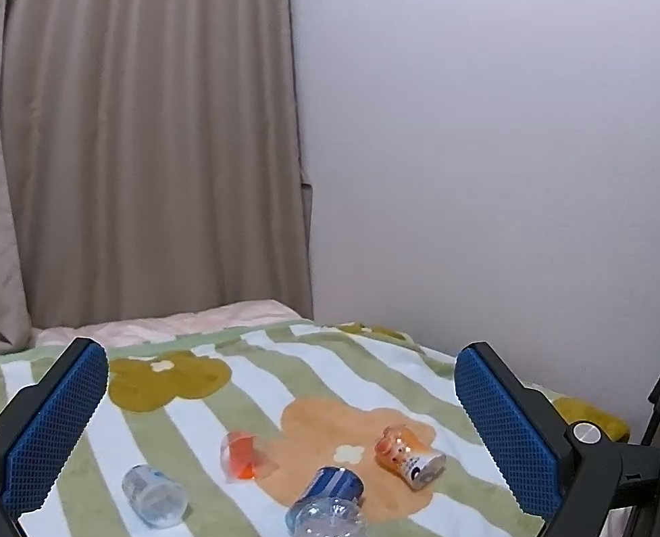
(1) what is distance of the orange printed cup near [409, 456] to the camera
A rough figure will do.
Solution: About 49 centimeters.
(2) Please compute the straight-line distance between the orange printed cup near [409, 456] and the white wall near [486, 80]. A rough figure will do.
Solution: About 79 centimeters.
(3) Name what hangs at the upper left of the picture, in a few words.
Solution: A greyish-brown curtain
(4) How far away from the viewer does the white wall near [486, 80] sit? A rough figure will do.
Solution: About 84 centimeters.
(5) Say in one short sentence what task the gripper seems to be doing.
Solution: The gripper seems to be about to pick up containers scattered on a bed.
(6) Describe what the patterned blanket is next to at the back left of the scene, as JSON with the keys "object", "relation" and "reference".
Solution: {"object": "patterned blanket", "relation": "next to", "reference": "curtain"}
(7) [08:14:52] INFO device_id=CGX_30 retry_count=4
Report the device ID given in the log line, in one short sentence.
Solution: The device ID is CGX_30.
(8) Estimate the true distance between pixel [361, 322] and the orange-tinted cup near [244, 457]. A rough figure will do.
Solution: About 77 centimeters.
